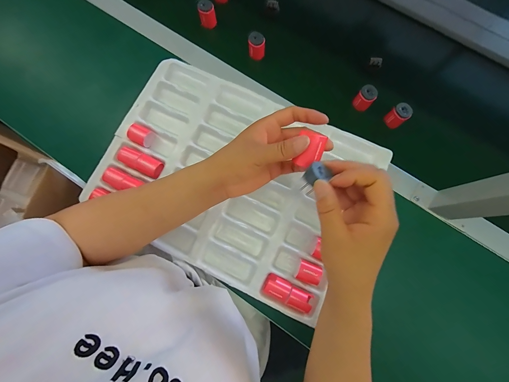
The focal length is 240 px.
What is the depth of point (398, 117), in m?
0.420
